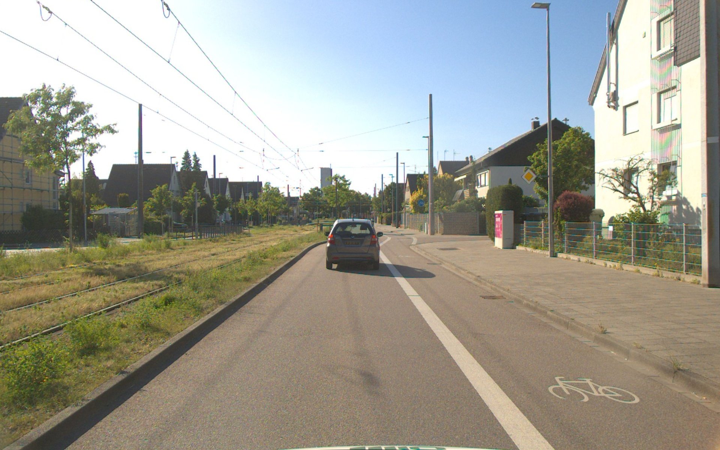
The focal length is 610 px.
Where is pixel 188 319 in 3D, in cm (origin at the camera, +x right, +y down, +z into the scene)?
(-264, 139, 902)

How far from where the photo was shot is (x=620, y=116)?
92.9ft

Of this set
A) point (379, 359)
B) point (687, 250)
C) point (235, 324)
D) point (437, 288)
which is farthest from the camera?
point (687, 250)

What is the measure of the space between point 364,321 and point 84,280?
8.57m

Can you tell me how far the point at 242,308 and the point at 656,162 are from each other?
20251 millimetres

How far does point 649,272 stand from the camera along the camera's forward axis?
14950mm

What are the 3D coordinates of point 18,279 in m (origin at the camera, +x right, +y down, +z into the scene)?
(-9.24, 1.46, 16.12)

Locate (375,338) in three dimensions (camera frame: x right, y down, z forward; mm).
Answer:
(136, 1518, 8221)

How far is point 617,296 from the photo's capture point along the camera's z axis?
1137 cm

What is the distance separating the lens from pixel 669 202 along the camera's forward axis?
861 inches

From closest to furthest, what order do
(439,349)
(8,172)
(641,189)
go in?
(439,349)
(641,189)
(8,172)

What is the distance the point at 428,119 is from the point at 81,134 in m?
35.9

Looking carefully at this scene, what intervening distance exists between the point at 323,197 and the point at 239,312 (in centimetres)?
5696

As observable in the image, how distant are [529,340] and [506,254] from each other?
1555 centimetres

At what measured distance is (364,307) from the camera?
11.0 m

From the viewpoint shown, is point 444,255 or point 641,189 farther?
point 444,255

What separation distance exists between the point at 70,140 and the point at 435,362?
63.5ft

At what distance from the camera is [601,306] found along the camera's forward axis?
10.2 meters

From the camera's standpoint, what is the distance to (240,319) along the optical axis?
31.6ft

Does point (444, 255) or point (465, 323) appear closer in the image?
point (465, 323)

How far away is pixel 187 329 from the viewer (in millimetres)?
8204

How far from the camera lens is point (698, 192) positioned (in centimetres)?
2208

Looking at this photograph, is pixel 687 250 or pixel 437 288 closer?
pixel 437 288
